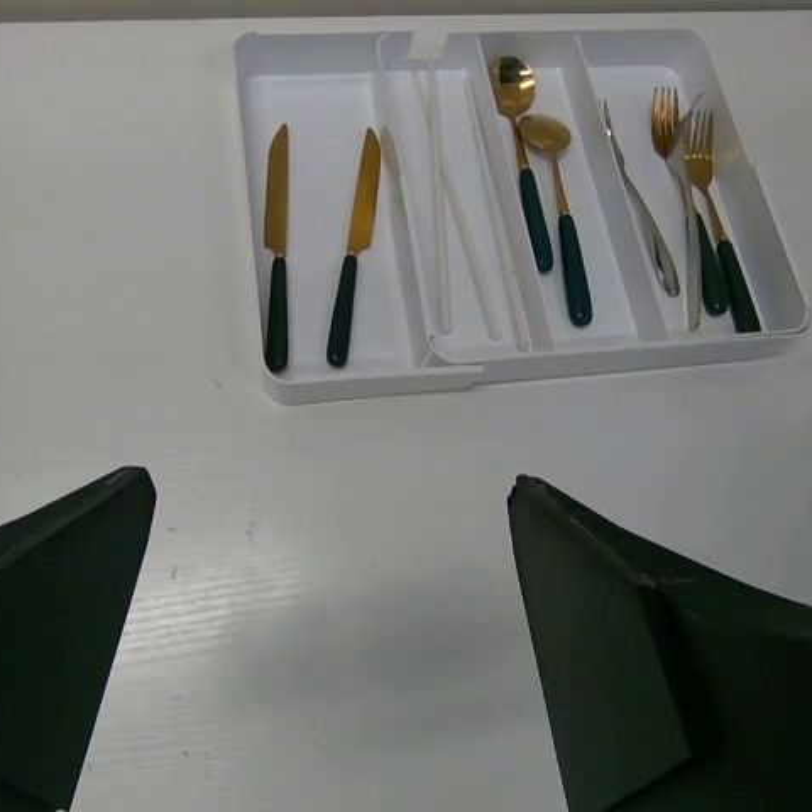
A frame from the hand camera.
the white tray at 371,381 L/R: right
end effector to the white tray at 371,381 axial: 19.2cm
